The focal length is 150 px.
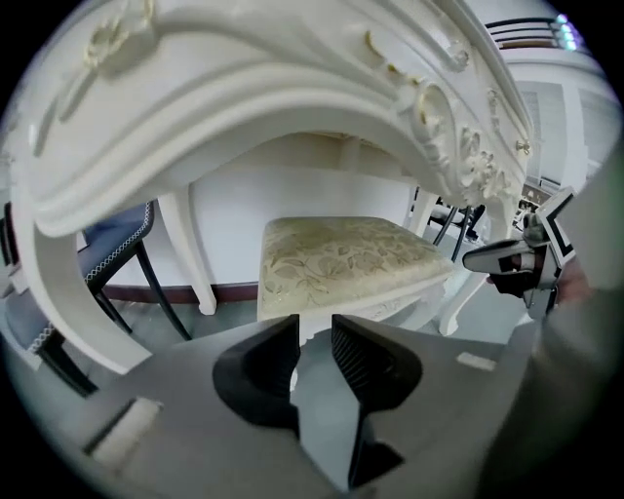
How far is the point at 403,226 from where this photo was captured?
0.68 metres

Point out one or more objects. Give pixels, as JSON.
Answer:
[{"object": "stool", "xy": [341, 258]}]

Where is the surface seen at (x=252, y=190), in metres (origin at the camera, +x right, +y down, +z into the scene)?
(-0.186, -0.172, 0.409)

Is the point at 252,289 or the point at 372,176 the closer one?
the point at 372,176

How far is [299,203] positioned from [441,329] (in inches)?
30.94

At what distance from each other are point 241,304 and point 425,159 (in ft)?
2.30

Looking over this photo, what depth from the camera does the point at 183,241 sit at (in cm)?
33.3

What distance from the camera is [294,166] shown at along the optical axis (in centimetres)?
40.7

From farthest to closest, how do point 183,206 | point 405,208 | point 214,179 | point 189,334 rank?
point 405,208
point 189,334
point 214,179
point 183,206

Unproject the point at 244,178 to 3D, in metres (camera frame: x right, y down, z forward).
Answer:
(-0.203, -0.201, 0.384)

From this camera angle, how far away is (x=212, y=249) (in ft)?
1.50

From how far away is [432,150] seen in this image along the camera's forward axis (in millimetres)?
67

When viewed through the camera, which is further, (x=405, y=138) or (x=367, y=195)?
(x=367, y=195)

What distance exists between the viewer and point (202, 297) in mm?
435

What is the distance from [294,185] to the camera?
44.0 cm

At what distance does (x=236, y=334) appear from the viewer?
0.07 m

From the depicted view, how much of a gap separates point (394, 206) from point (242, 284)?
0.73m

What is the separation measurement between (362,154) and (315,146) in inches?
6.50
